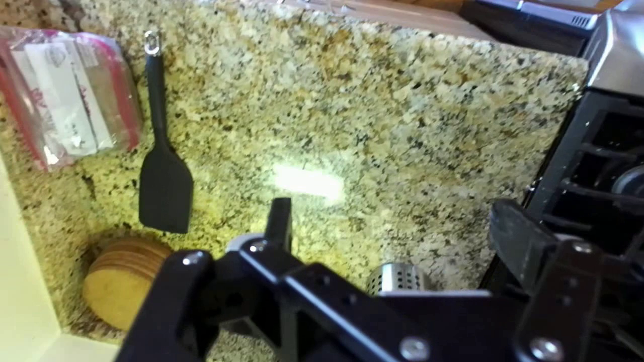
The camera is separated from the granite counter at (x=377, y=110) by 21 inches.
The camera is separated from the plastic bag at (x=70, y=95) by 20 inches.
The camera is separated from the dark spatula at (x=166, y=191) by 25 inches.
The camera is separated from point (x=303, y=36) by 19 inches.
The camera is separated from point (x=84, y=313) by 29 inches.
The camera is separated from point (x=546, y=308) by 3 inches.
